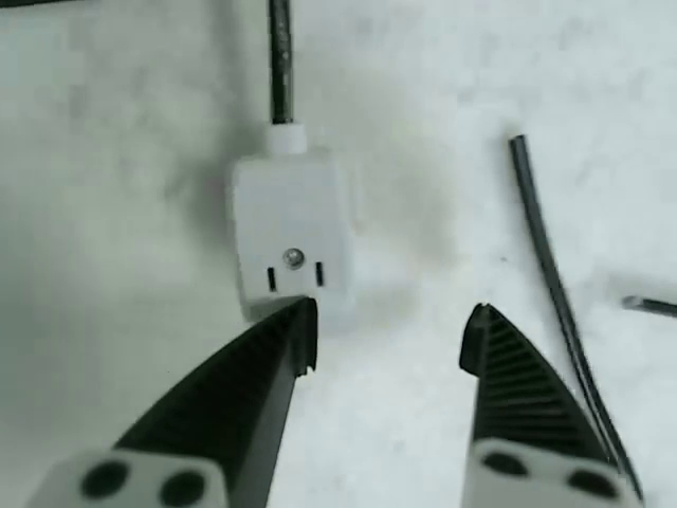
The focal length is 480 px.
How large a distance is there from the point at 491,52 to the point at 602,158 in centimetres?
4.3

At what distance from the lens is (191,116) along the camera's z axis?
13.1 centimetres

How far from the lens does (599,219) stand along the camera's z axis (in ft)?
0.457

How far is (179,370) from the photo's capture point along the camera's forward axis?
0.488 feet

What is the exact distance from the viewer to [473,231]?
139mm

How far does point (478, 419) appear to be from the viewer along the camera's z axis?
0.088 metres

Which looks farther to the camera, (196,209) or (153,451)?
(196,209)

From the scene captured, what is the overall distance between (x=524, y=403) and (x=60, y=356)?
132mm

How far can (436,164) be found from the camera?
13.5 centimetres

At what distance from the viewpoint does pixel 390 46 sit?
0.127m

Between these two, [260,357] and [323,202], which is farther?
[323,202]

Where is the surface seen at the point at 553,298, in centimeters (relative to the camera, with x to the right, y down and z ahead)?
(6.5, 1.5, 14.2)

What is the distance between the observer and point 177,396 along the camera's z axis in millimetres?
93

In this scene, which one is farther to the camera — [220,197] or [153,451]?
[220,197]

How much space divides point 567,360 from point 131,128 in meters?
0.145

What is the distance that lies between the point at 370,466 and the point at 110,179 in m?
0.119

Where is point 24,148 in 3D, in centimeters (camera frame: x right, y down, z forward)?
(-8.5, -2.7, 13.3)

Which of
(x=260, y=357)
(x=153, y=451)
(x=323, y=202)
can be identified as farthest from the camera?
(x=323, y=202)

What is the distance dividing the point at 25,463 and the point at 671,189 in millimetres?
216

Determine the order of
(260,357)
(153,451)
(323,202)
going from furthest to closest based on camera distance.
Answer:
(323,202)
(260,357)
(153,451)

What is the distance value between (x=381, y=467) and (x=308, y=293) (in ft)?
0.219

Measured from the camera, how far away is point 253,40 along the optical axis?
0.127 meters

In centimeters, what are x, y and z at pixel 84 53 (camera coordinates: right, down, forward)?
(-6.6, -5.1, 12.8)
